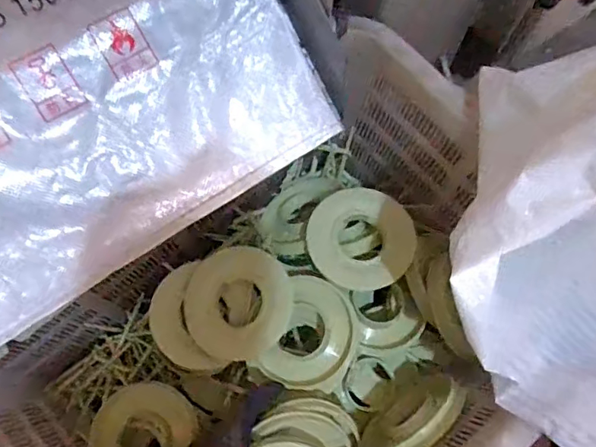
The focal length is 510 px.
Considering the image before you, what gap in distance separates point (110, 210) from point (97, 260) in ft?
0.172

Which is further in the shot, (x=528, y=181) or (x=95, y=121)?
(x=95, y=121)

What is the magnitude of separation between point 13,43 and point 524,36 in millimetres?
623

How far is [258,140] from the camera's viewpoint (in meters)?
0.565

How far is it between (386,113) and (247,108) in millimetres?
198

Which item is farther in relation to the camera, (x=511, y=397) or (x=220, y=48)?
(x=220, y=48)

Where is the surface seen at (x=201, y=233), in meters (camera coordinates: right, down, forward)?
(-0.132, 0.013, 0.694)

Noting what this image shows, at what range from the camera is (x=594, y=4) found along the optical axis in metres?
0.961

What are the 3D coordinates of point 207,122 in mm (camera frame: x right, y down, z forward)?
(-97, -108, 545)

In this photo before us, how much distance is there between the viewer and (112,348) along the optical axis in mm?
686

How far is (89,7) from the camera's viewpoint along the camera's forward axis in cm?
49.8

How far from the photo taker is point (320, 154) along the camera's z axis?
76.7 cm

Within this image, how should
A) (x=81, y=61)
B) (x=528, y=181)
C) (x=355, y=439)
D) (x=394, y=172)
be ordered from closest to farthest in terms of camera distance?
1. (x=528, y=181)
2. (x=81, y=61)
3. (x=355, y=439)
4. (x=394, y=172)

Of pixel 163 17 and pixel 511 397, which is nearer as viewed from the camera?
pixel 511 397

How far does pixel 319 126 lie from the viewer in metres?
0.576

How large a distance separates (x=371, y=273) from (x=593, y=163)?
311 millimetres

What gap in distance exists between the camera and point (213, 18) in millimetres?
526

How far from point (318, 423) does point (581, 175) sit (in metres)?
0.369

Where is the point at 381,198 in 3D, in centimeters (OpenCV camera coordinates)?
(10.5, -3.1, 64.0)

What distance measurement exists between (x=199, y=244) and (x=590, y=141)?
500mm

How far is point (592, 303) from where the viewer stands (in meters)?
0.462

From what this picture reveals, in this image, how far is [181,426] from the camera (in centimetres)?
58.0

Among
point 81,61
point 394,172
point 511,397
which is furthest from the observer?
point 394,172
